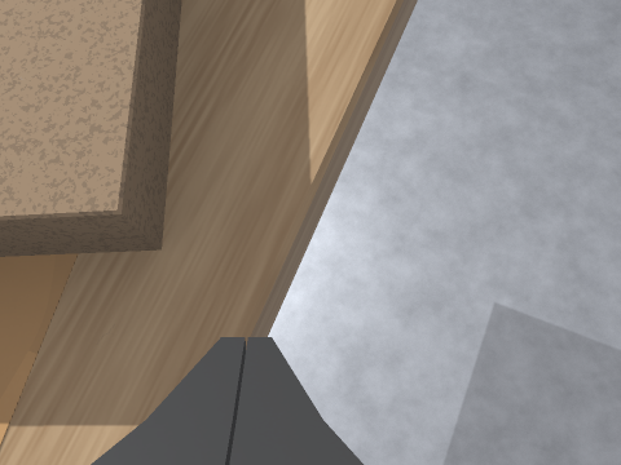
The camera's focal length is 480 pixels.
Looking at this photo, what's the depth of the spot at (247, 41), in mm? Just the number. 172
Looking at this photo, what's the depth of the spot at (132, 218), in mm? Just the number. 125
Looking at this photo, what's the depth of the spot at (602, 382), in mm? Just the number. 860
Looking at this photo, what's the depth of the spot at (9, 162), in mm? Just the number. 124
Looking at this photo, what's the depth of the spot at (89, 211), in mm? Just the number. 118
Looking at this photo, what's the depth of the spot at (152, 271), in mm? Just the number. 145
